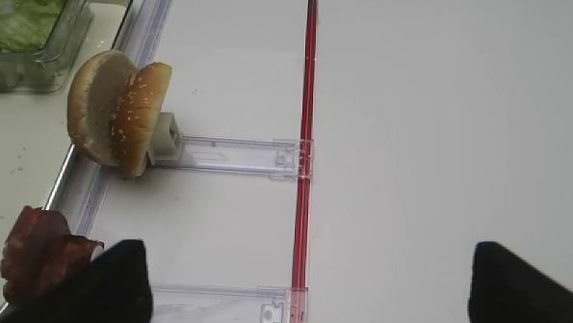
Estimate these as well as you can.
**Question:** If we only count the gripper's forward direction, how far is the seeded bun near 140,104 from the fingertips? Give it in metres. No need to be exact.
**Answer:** 0.22

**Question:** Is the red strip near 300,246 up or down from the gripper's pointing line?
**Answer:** down

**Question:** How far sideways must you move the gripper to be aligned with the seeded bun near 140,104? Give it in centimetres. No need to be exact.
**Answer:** 12 left

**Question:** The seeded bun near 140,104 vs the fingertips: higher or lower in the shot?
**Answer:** higher

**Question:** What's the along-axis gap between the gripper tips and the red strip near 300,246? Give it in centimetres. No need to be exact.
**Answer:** 21

